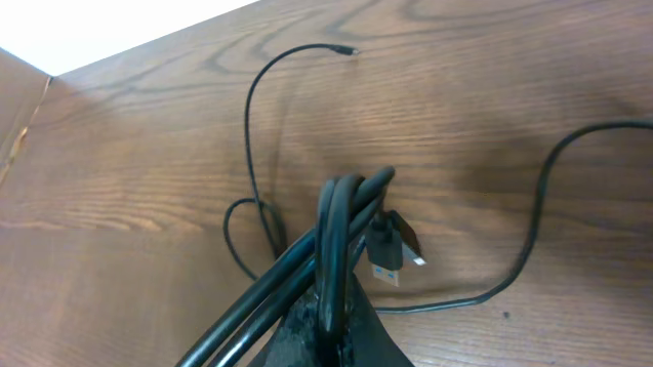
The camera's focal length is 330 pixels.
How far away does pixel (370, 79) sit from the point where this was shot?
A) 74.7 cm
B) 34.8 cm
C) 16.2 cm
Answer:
B
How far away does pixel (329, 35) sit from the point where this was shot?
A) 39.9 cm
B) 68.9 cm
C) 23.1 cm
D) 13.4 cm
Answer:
A
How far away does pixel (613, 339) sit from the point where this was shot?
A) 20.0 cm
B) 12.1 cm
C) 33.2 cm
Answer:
A
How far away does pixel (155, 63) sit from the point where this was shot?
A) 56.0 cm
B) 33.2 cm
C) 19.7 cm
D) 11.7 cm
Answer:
A
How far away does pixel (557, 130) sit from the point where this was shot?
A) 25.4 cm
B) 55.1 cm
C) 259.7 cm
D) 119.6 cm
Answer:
A
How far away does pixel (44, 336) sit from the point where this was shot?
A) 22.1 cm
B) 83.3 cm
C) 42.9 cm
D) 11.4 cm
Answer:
C
